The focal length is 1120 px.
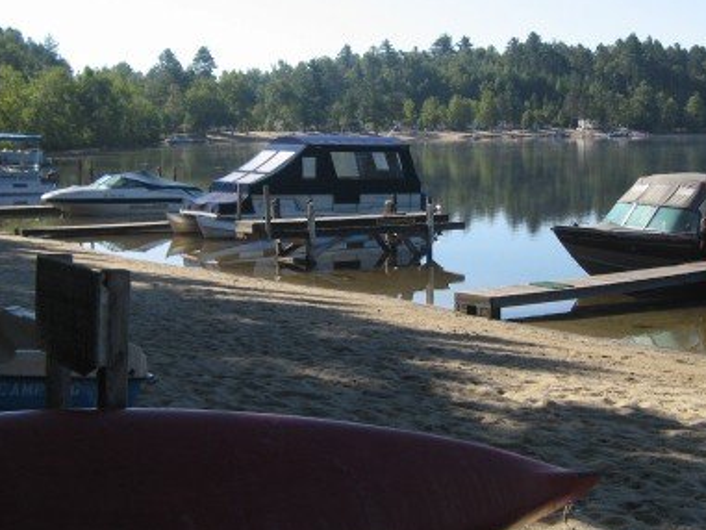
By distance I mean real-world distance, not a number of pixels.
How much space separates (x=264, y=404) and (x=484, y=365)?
320 cm

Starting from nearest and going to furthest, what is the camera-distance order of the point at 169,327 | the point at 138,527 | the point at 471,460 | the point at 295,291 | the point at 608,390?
the point at 138,527 < the point at 471,460 < the point at 608,390 < the point at 169,327 < the point at 295,291

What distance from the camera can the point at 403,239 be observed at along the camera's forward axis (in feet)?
85.2

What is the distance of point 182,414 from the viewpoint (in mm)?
4588

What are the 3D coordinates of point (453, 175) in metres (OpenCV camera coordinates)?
(5.95, -5.34, 66.29)

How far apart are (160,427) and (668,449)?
3.80 m

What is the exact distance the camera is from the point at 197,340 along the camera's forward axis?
10.7 metres

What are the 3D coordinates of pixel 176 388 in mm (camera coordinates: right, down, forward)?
(-1236, 865, 7977)

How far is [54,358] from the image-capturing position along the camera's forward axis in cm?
455

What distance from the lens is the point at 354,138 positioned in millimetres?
28974

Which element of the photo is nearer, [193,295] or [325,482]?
[325,482]

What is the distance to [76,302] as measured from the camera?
4234mm

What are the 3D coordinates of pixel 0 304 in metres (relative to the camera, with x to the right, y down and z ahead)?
(-3.85, 0.43, 12.45)

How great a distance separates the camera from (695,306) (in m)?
20.3

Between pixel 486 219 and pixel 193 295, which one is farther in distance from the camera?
pixel 486 219

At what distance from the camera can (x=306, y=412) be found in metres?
7.56

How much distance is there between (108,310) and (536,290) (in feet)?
47.6

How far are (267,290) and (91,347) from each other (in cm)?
1352

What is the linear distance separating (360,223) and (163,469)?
69.8 feet

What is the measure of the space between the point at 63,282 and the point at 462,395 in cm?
478

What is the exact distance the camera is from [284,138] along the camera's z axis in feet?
96.7

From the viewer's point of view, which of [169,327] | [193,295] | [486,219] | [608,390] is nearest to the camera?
[608,390]

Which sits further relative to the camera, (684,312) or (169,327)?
(684,312)
